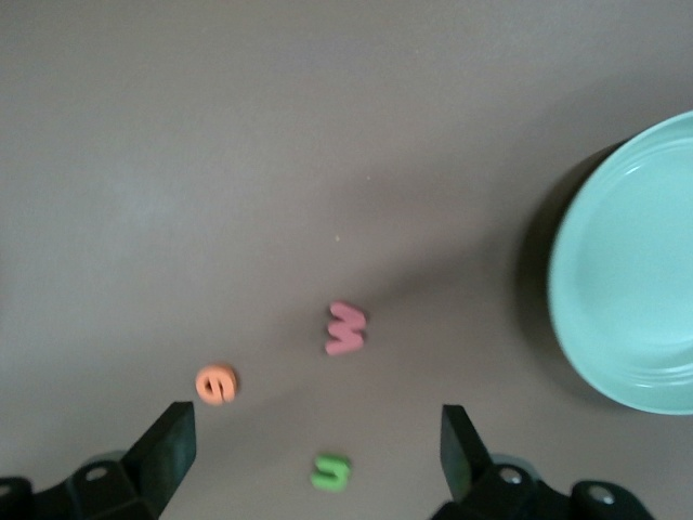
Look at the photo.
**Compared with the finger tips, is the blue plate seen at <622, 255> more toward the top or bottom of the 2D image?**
top

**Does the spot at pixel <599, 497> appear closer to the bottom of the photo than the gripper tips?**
yes

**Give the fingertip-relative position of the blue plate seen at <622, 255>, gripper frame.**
right by 193 millimetres, up by 51 millimetres, forward by 117 millimetres

